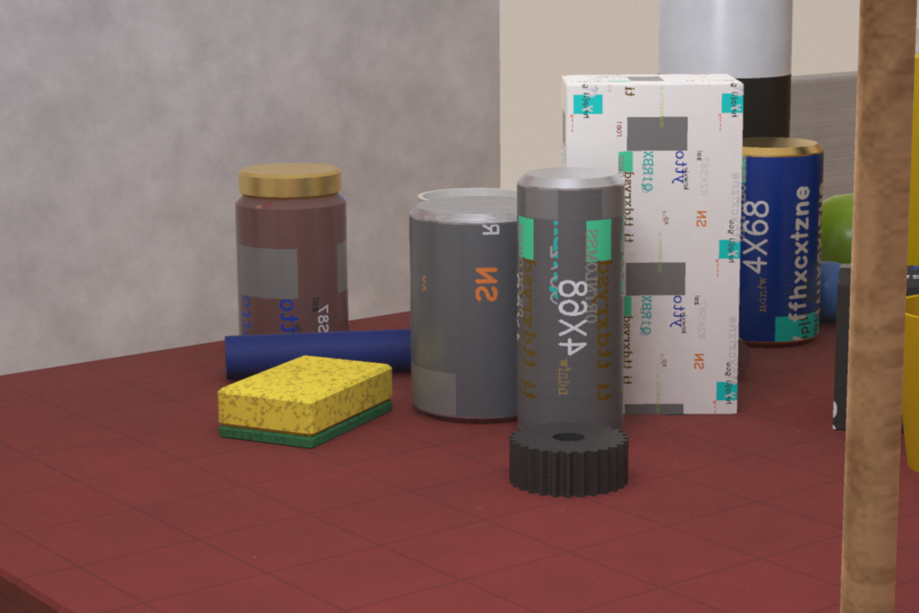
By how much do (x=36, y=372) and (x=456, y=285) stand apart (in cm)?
28.7

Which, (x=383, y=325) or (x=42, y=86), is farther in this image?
(x=42, y=86)

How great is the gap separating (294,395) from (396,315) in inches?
12.79

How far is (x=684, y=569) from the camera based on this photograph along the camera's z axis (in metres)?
0.77

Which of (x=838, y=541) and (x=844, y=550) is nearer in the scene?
(x=844, y=550)

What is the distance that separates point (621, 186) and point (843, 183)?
229.1 centimetres

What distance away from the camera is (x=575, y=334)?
936mm

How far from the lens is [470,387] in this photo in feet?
3.25

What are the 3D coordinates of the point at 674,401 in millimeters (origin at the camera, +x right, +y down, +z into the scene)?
(113, 50, 1012)

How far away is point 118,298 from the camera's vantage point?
4.880ft

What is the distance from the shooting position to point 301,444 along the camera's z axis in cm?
95.5

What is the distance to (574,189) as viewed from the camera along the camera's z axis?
922 mm

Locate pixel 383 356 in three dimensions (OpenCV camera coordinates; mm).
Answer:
(-43, 28, 1097)

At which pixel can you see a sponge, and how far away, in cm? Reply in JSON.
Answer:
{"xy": [305, 401], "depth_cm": 95.0}

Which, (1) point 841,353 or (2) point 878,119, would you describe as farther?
(1) point 841,353

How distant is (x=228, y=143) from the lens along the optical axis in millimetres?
1526

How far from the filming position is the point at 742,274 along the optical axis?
1.16m

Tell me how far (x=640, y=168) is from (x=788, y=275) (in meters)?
0.21
